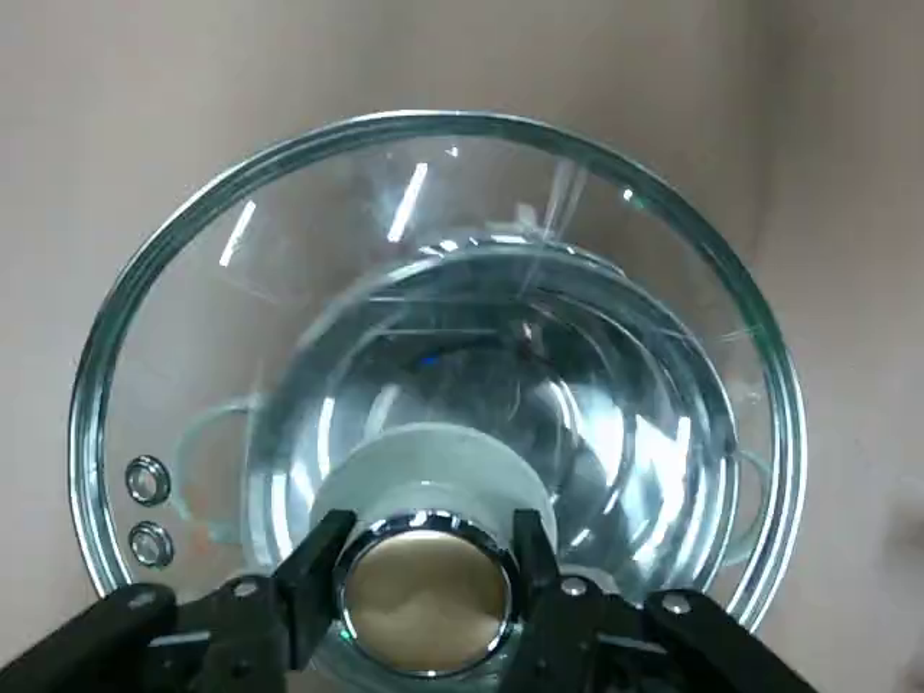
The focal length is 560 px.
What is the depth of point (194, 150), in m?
0.340
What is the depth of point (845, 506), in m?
0.442
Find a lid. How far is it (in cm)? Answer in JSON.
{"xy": [482, 273], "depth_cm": 22.4}
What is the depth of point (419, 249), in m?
0.229
